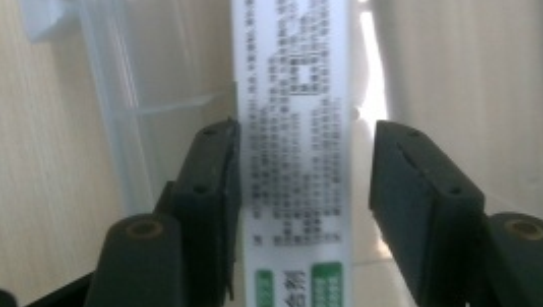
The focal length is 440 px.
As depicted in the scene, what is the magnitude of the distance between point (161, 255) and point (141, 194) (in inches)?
6.04

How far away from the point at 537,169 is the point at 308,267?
16.0 centimetres

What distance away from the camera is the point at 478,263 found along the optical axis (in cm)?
7.2

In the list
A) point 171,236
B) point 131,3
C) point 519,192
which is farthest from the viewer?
point 519,192

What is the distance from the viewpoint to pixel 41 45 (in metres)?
0.194

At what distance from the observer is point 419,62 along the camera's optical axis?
0.656ft

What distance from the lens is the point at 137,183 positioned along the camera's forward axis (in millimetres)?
210

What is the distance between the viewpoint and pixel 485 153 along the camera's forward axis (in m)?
0.210

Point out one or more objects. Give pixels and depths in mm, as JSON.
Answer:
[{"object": "box", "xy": [291, 86], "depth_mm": 84}]

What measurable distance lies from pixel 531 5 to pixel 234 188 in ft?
0.597

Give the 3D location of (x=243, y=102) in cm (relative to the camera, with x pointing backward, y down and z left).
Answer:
(-8.5, -1.0, 0.5)

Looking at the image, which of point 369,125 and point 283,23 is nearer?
point 283,23

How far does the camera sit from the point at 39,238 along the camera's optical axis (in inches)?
8.42

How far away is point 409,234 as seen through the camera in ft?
0.274

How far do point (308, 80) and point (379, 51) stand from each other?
126 mm

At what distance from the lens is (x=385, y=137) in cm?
9.6

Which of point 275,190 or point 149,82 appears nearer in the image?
point 275,190

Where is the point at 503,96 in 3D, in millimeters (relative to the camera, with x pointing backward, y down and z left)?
(-205, -27, -108)
